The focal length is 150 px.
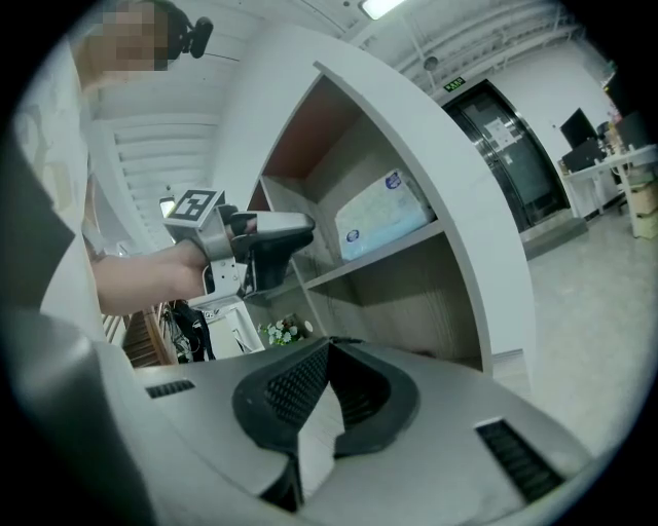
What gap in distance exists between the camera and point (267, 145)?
20.74 inches

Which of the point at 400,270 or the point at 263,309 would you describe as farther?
the point at 263,309

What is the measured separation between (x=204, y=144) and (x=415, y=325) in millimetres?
2546

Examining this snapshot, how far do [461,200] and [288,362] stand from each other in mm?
302

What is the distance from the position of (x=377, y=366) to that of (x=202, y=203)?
232mm

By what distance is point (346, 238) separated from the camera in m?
0.237

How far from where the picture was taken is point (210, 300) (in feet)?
0.446

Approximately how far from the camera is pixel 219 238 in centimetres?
14.3

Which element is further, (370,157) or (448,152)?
(370,157)

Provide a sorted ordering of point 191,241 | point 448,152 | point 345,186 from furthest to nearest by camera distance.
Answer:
1. point 345,186
2. point 448,152
3. point 191,241

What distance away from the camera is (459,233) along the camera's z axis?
0.115 metres

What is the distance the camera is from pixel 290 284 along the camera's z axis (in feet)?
1.954

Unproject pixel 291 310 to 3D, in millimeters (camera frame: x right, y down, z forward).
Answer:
(-169, 228, 665)

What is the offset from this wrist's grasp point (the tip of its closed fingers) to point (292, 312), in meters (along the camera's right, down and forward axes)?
(-0.159, 0.185, 0.560)

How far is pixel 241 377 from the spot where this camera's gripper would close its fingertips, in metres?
0.063

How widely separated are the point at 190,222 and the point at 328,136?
315 millimetres

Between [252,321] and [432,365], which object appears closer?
[432,365]

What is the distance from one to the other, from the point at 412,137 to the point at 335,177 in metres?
0.188

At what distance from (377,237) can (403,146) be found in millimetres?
114

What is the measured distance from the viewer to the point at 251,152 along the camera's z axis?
0.638 metres

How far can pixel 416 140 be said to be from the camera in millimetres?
210

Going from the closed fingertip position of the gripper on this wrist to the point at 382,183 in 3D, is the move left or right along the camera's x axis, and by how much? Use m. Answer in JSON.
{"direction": "right", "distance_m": 0.084}

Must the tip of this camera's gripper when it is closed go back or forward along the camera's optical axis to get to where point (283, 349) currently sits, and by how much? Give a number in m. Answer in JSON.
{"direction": "back", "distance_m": 0.022}

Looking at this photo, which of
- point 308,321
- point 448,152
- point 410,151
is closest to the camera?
point 410,151

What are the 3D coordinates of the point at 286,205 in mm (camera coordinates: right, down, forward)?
(-99, -125, 341)

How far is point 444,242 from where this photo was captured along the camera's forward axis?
0.230 m

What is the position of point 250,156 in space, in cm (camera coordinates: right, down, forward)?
(-40.2, -52.7, 65.2)
